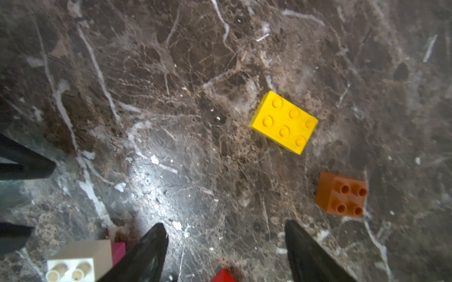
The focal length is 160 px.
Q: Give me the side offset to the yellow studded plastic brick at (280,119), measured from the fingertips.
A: right 1.7 in
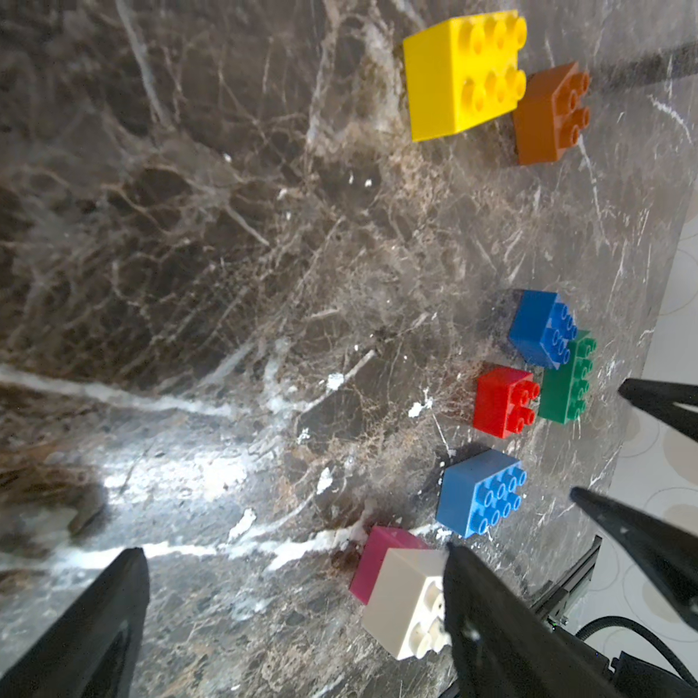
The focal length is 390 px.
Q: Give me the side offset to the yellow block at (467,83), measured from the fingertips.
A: right 2.4 in
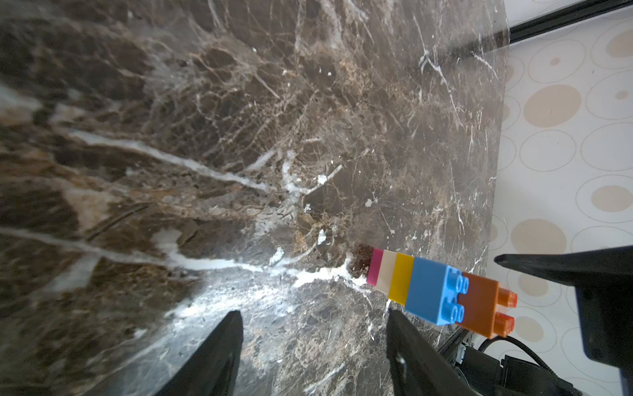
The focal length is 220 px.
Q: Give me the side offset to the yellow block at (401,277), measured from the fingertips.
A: right 2.4 in
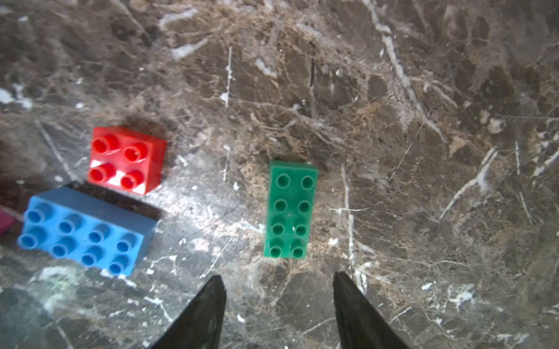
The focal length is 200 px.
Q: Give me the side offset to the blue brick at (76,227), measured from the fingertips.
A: left 4.9 in
